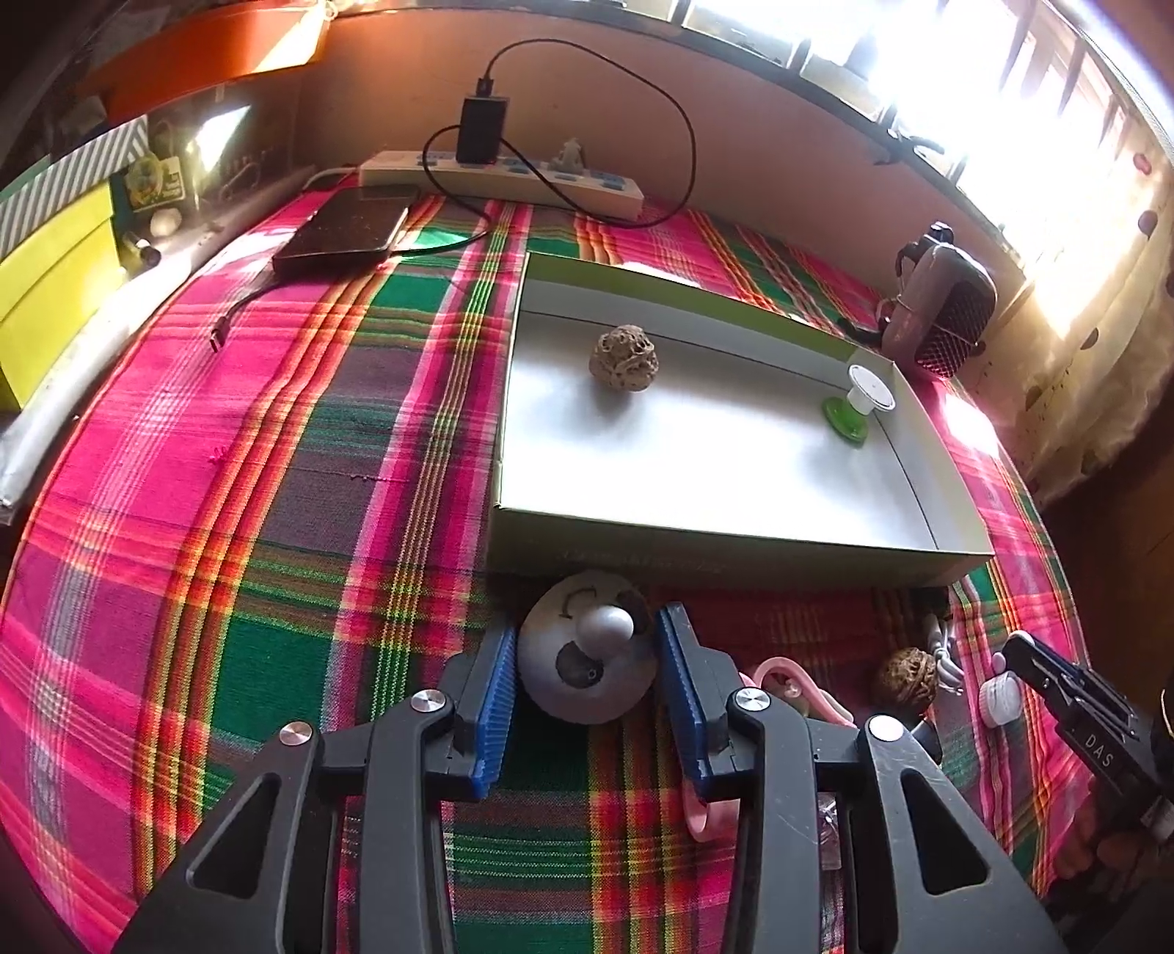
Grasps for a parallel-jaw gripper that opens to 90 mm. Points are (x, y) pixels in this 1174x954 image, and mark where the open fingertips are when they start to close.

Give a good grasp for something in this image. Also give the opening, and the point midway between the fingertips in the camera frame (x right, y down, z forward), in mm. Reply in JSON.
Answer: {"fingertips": [[565, 360], [668, 399]], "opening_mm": 49, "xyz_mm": [13, -53, 194]}

